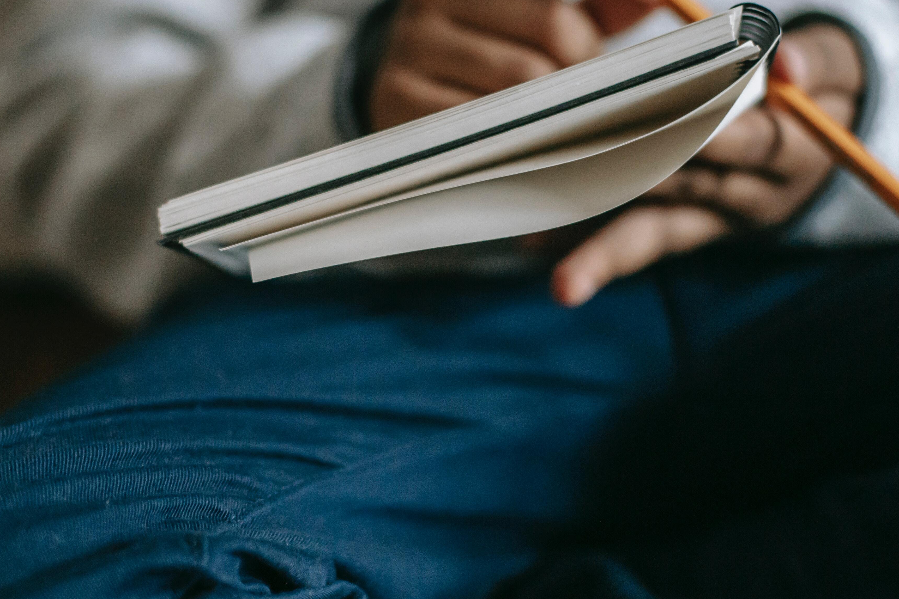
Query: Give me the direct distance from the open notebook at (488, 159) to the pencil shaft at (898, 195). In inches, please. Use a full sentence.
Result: The straight-line distance between the open notebook at (488, 159) and the pencil shaft at (898, 195) is 5.2 in.
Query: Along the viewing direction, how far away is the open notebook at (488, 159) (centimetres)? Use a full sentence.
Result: The camera sees the open notebook at (488, 159) at a depth of 35.7 cm.
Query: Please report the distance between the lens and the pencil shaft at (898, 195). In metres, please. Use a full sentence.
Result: The range from the camera to the pencil shaft at (898, 195) is 0.371 m.
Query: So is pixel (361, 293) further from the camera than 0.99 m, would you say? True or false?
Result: false
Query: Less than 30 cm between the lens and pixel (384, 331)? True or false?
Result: false
